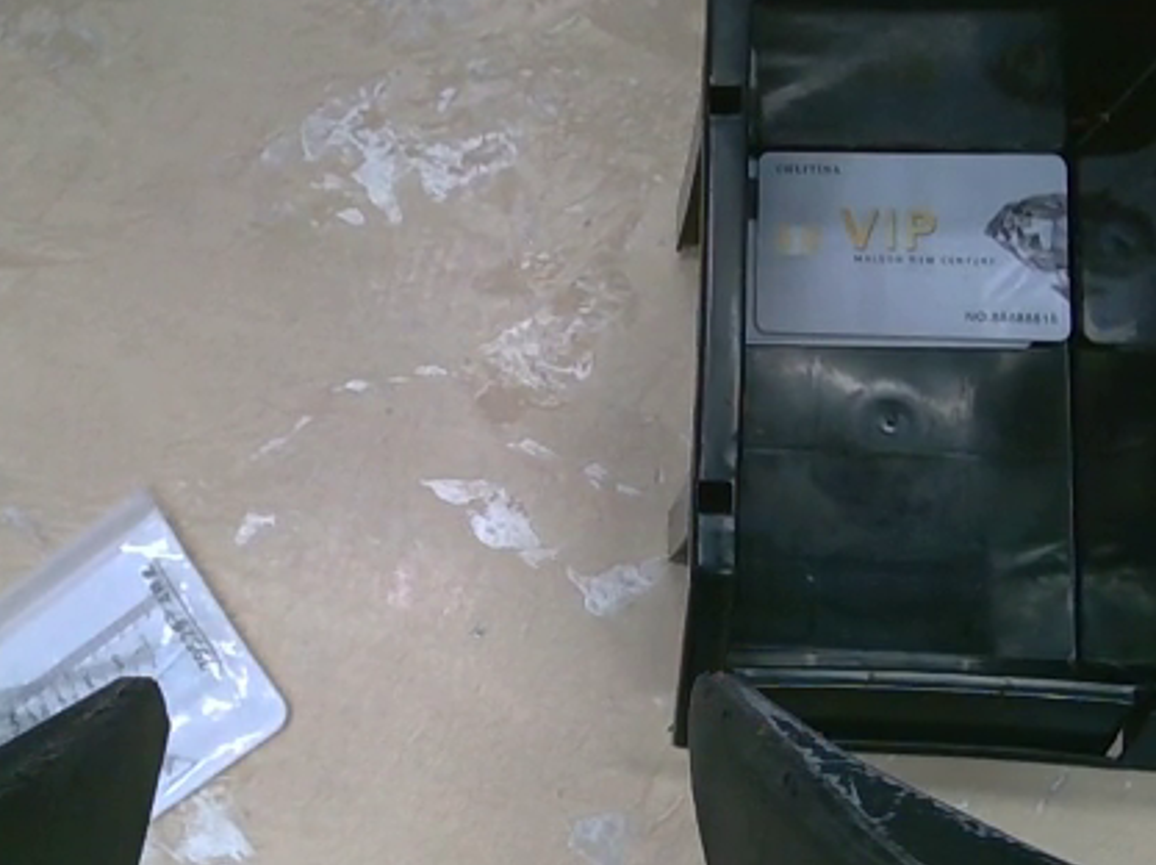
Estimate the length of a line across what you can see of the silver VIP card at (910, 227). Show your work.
True size ≈ 5.3 cm
Edges: (908, 341), (912, 155)
Size in the image = sqrt((912 - 908)^2 + (341 - 155)^2) = 186 px
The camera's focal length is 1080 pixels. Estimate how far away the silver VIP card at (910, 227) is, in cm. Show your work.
Depth = focal length * true size / size in the image = 1080 * 5.3 / 186 = 30.8 cm
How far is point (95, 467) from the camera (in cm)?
32.6
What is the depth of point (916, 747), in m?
0.260
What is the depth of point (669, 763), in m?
0.297
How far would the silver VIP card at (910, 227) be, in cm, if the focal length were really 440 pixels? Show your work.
Depth = focal length * true size / size in the image = 440 * 5.3 / 186 = 12.5 cm
